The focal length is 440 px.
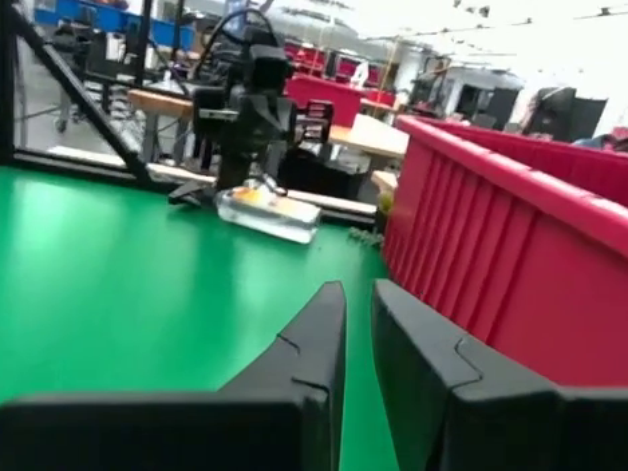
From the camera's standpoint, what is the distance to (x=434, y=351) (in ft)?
0.230

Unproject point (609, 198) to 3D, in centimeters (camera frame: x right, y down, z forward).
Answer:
(45.1, -5.6, 65.6)

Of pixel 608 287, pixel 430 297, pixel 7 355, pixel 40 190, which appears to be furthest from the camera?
pixel 40 190

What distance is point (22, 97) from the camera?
2.251 ft

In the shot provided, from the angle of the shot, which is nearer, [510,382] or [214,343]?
[510,382]

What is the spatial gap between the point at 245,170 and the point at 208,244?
0.602ft

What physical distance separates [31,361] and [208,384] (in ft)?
0.424

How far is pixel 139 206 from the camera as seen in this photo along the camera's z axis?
2.222 feet

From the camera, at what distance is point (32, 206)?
0.579 meters

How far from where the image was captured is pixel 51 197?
626mm

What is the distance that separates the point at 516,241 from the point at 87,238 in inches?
18.67

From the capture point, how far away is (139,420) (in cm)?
3.4

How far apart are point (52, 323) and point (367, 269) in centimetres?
41.6

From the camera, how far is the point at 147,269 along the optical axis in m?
0.491

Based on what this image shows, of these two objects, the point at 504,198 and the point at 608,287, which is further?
the point at 504,198

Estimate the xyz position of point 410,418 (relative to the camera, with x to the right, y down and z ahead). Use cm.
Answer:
(1.8, 3.3, 7.8)

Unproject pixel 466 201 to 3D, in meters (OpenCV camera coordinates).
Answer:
(0.138, -0.031, 0.391)

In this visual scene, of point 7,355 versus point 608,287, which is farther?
point 7,355

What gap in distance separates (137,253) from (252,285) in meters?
0.145

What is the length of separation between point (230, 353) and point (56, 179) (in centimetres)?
50.9

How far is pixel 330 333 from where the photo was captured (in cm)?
7.7

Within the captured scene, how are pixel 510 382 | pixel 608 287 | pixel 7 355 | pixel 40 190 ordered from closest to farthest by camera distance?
pixel 510 382, pixel 608 287, pixel 7 355, pixel 40 190

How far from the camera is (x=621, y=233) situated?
0.196 meters
